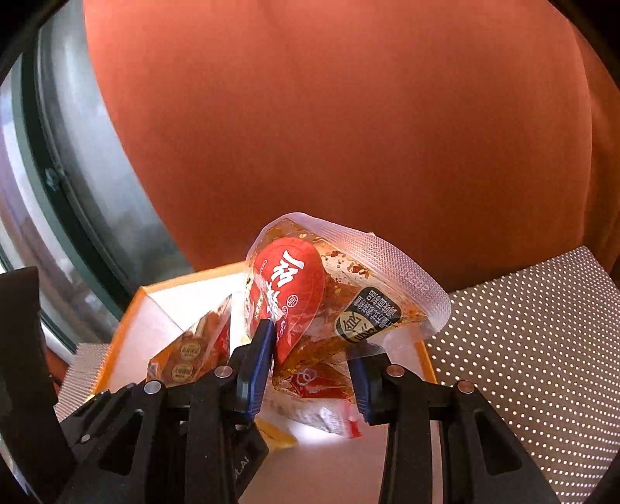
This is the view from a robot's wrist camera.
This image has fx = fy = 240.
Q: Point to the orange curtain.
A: column 349, row 136
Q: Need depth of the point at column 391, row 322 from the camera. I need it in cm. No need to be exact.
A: 9 centimetres.
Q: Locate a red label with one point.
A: column 306, row 287
